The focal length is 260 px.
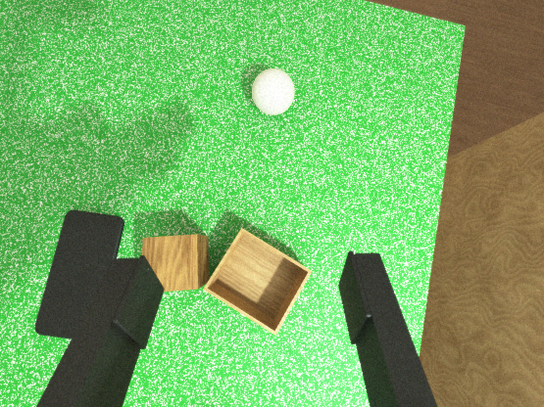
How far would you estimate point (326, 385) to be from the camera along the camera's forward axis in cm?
31.5

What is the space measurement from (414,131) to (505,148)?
17.50 inches

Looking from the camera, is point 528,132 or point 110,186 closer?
point 110,186

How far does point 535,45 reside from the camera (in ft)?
4.391

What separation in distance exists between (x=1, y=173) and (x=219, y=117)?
0.961ft

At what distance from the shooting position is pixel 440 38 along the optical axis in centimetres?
40.0

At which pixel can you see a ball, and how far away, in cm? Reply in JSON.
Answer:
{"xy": [272, 91], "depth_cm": 31.8}

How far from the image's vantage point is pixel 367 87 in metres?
0.382

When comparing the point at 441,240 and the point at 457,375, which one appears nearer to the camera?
the point at 457,375

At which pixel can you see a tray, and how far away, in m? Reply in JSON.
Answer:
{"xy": [258, 281], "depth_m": 0.329}

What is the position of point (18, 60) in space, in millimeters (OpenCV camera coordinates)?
(-359, -203, 371)

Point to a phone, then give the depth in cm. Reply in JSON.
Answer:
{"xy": [77, 270], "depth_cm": 32.0}

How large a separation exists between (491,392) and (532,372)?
104mm

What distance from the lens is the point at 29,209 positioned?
338 mm

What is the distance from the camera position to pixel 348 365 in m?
0.319

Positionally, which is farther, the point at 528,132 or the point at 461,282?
the point at 461,282

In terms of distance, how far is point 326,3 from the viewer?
0.403 m

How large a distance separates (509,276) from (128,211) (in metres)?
0.725

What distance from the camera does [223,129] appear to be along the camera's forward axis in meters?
0.364

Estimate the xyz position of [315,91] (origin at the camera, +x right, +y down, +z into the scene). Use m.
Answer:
(0.063, -0.163, 0.378)

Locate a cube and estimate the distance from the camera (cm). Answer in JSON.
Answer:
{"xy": [178, 260], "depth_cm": 27.7}
